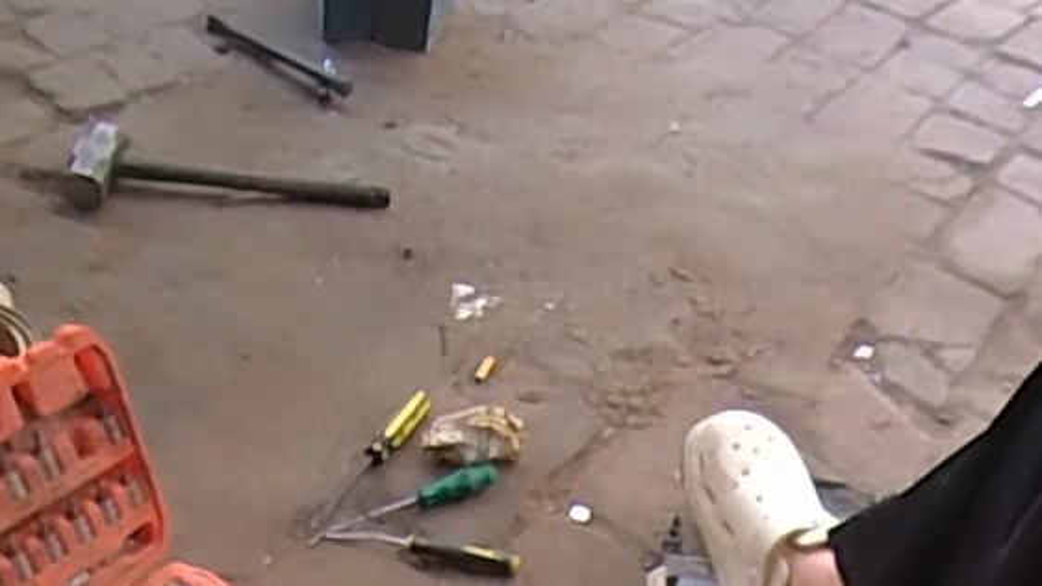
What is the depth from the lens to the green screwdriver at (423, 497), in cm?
91.5
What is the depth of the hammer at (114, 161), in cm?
120.6
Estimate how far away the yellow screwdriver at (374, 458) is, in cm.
94.4
